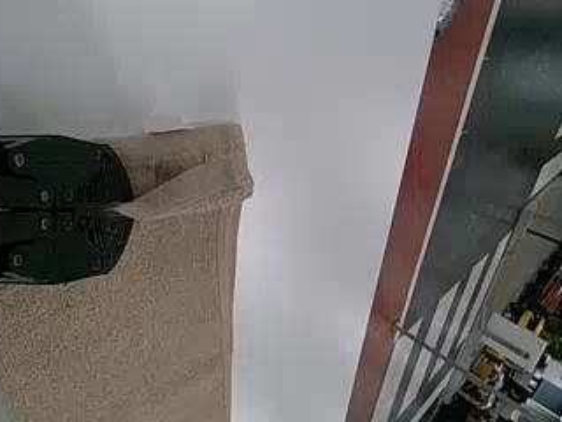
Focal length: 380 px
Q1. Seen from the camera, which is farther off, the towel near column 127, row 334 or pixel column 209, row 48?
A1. The towel near column 127, row 334 sits farther back.

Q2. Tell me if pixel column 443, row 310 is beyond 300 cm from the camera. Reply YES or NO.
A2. YES

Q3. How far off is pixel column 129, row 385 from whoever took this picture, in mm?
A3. Around 285 mm.

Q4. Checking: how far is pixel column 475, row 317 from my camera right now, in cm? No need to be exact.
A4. Looks like 629 cm.

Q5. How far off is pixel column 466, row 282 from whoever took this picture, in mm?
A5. The camera is 4897 mm from pixel column 466, row 282.

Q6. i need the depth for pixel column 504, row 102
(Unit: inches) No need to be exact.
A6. It's 131 in away.

